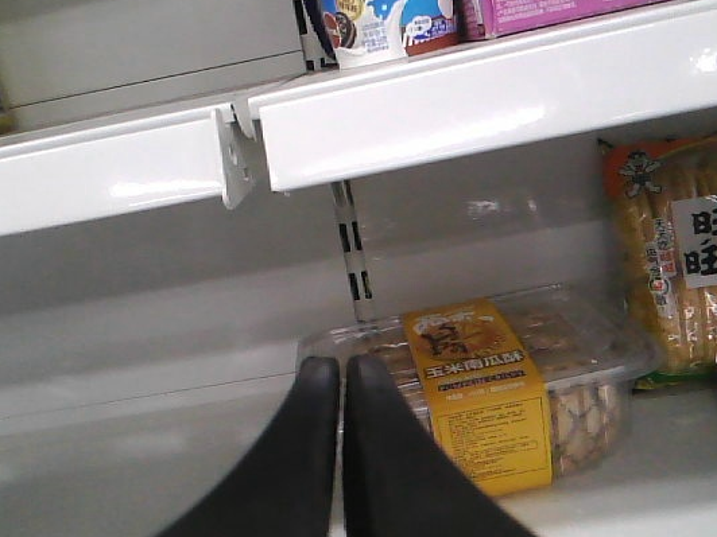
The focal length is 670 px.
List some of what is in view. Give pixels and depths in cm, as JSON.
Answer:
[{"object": "yellow label", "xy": [485, 388], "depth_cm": 43.4}]

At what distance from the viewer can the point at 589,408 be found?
17.68 inches

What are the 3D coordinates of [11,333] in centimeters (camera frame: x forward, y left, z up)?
(66.8, 34.6, -6.4)

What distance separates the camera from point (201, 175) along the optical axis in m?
0.246

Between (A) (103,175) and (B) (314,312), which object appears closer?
(A) (103,175)

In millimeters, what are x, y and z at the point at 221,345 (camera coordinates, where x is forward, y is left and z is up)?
(667, 136, -77)

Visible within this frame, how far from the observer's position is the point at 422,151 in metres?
0.208

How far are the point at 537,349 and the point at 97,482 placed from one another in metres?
0.387

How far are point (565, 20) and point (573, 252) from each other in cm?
35.6

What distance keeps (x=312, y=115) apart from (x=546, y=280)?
0.466 meters

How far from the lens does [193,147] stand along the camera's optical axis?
245 mm

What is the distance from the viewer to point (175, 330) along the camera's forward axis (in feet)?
2.175

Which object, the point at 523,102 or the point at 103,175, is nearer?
the point at 523,102

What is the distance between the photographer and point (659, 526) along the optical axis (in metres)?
0.414

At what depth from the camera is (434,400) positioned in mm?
432

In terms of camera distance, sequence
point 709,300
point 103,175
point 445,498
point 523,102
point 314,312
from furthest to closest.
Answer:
point 314,312, point 709,300, point 103,175, point 523,102, point 445,498

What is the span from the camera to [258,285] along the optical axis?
0.646 metres

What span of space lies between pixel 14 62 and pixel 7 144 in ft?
1.261
